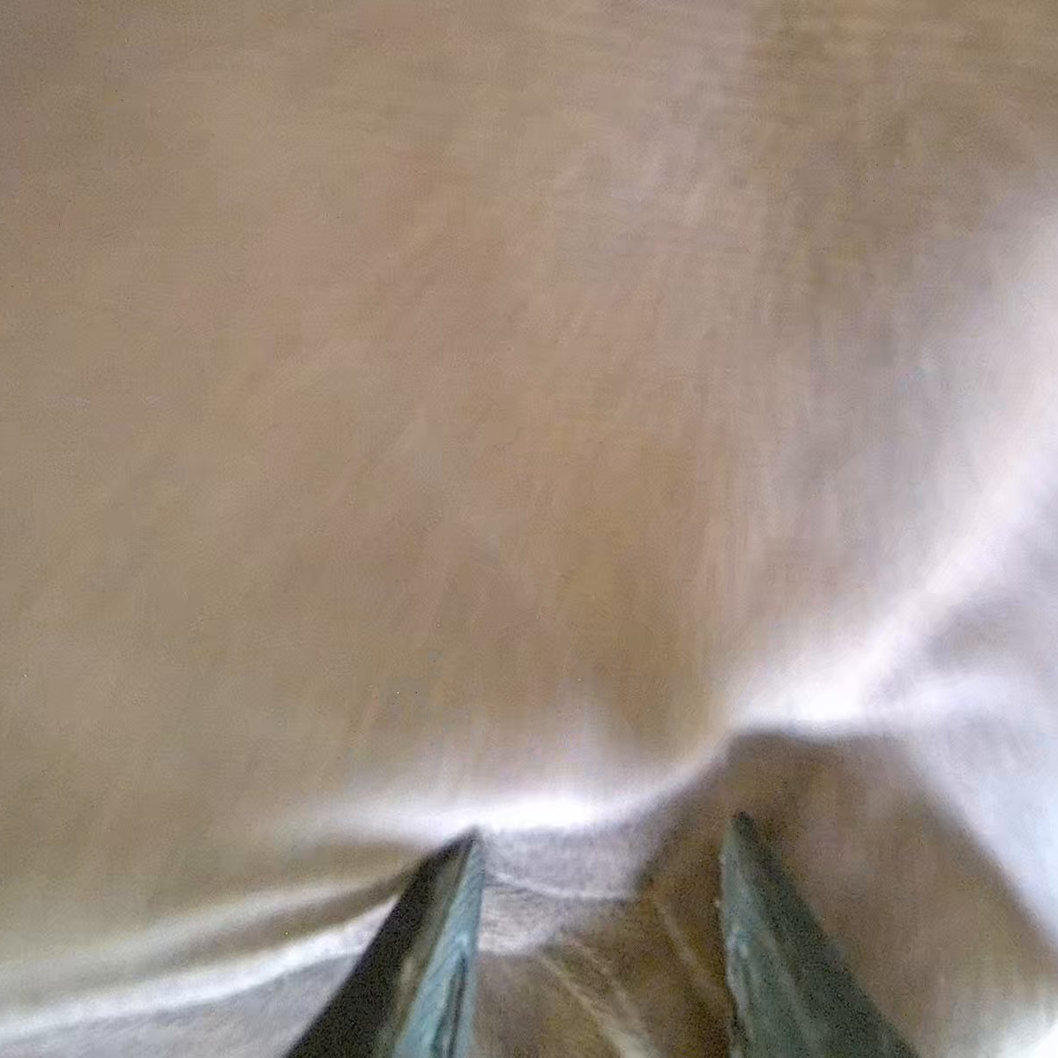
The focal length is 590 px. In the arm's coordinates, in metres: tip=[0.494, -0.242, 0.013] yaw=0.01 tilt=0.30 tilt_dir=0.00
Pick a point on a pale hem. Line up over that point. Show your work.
Pale hem: pixel (552, 870)
Where the gripper would land: (588, 849)
Gap right in the image ≈ -0.006 m
Gap up in the image ≈ -0.004 m
Image right, in the arm's axes = (cos(yaw), sin(yaw)) = (cos(0.01), sin(0.01)) = (1.000, 0.010)
Image up, in the arm's axes = (-sin(yaw), cos(yaw)) = (-0.010, 1.000)
Move = gap right * image right + gap up * image up = -0.006 * (1.000, 0.010) + (-0.004) * (-0.010, 1.000) = (-0.006, -0.004) m
Goal = tip + move = (0.494, -0.242) + (-0.006, -0.004) = (0.488, -0.246) m
Length of the move = sqrt((-0.006)^2 + (-0.004)^2) = 0.007 m
Already lined up (within 0.02 m)? 0.007 < 0.02, so yes
